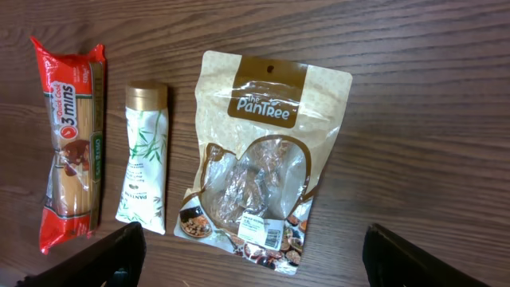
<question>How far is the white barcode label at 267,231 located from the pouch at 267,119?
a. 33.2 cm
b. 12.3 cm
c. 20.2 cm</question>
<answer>b</answer>
